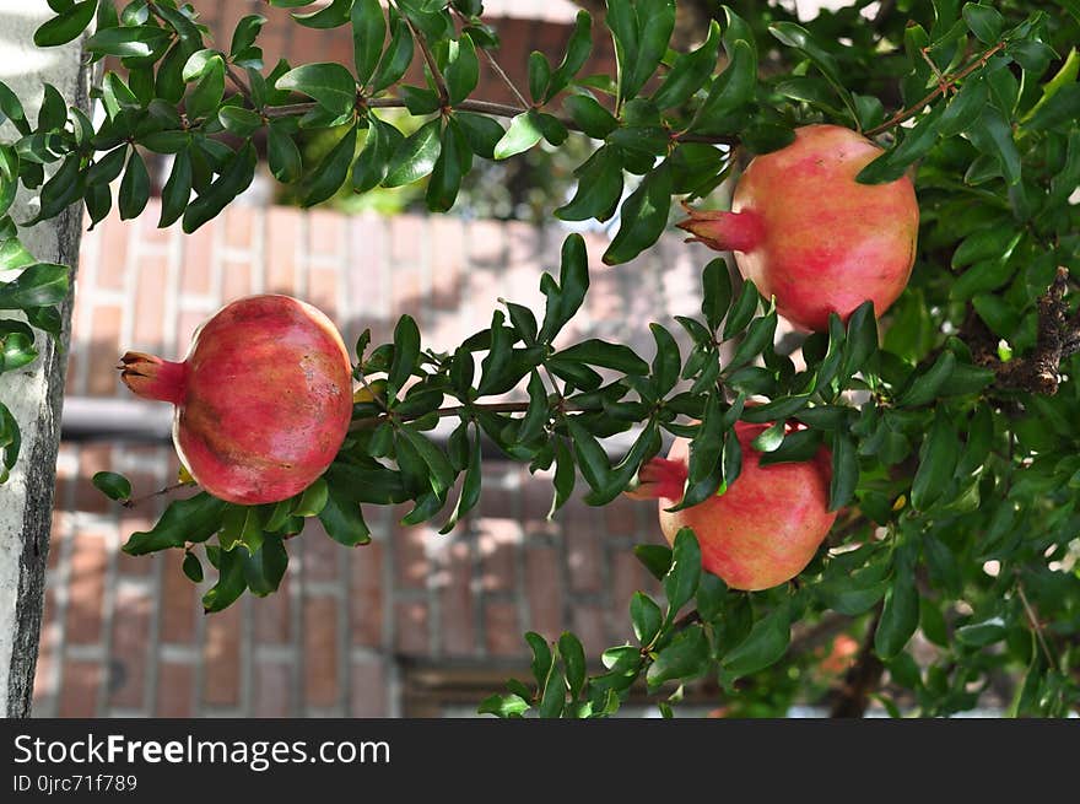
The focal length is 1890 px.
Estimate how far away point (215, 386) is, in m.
0.895
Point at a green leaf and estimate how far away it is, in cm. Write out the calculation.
Position in the image: (565, 287)
Endpoints: (547, 343), (581, 236)
Apparent size = √((581 − 547)² + (343 − 236)²) = 112 px
Actual size ≈ 5.6 cm
Depth = focal length × actual size ÷ apparent size = 1890 × 5.6 ÷ 112 = 94.5 cm
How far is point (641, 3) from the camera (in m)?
0.900
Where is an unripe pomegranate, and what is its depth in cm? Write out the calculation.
Position in the image: (254, 397)
Endpoints: (173, 429), (347, 362)
Apparent size = √((347 − 173)² + (429 − 362)²) = 186 px
Actual size ≈ 8.8 cm
Depth = focal length × actual size ÷ apparent size = 1890 × 8.8 ÷ 186 = 89.4 cm
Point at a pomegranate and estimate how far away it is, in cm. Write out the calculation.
Position in the image: (816, 228)
Endpoints: (691, 211), (914, 251)
Apparent size = √((914 − 691)² + (251 − 211)²) = 227 px
Actual size ≈ 11.1 cm
Depth = focal length × actual size ÷ apparent size = 1890 × 11.1 ÷ 227 = 92.4 cm
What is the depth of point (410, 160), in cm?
89.1
